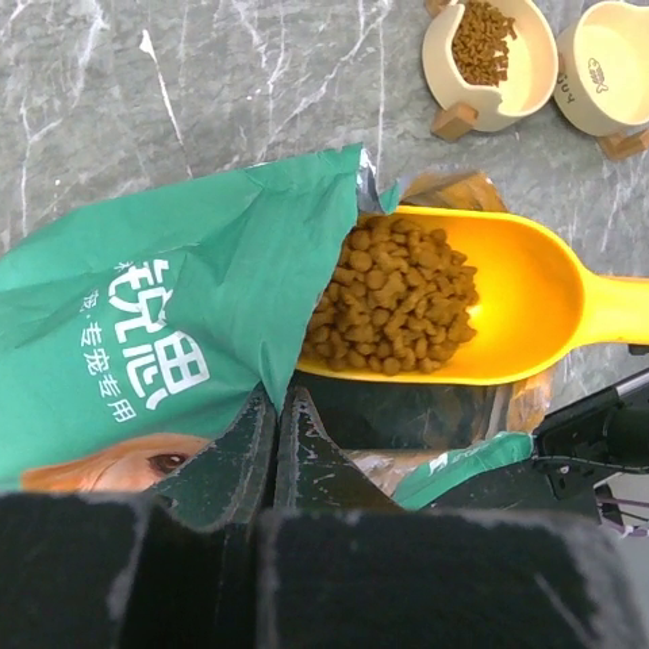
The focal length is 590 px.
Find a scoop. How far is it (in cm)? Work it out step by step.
Position in the image: (553, 307)
Endpoints: (503, 383), (516, 216)
Span in the image = √((516 - 503)² + (383 - 216)²) = 168 px
Physical span ≈ 5.5 cm
Distance = focal length · physical span / span in the image = 590 · 5.5 / 168 = 19.3 cm
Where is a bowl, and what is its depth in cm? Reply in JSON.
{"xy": [533, 66], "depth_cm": 56.4}
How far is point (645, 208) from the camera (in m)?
0.653
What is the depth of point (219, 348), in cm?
15.0
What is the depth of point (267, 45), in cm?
50.7
